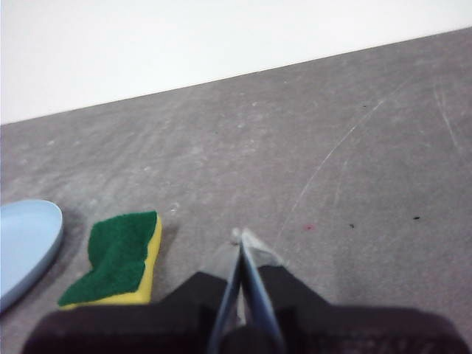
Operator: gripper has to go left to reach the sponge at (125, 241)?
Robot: Yes.
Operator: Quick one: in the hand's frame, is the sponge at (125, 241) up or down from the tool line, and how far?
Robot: Down 8.9 centimetres.
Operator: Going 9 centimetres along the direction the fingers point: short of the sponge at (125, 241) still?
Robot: Yes.
